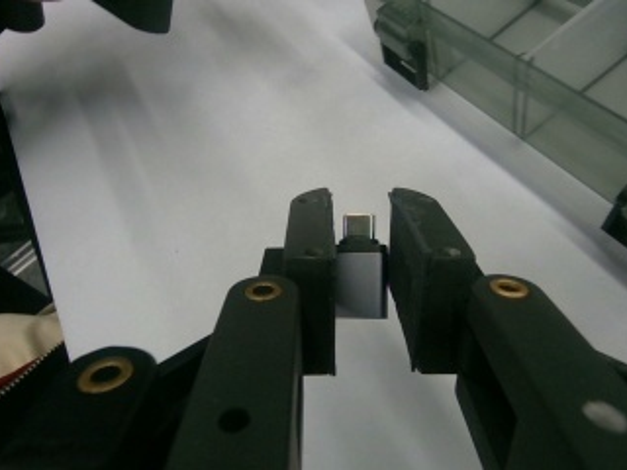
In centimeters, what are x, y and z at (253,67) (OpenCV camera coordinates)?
(-3.3, -9.3, 23.6)

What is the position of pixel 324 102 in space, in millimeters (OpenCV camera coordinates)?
(5, -64, 206)

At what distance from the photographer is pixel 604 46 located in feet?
0.476

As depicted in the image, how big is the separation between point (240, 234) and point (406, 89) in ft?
0.327

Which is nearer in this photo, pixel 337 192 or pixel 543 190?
pixel 543 190

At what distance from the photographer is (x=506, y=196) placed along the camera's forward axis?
0.153m

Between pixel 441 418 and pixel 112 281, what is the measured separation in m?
0.161

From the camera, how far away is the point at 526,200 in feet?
0.492

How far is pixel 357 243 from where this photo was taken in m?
0.098

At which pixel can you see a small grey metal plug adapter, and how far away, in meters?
[363, 267], 0.095 meters

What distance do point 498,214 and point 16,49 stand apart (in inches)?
15.41

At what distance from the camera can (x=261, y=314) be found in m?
0.066

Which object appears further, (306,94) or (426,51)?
(306,94)

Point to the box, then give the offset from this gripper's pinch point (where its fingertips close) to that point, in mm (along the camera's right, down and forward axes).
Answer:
(590, 108), offset (63, -41, 2)

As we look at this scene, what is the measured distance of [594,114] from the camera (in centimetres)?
11.4

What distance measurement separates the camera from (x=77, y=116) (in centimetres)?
27.9

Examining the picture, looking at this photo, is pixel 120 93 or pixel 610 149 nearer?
pixel 610 149

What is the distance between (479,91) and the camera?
6.34 inches

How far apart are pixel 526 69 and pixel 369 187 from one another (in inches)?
2.83
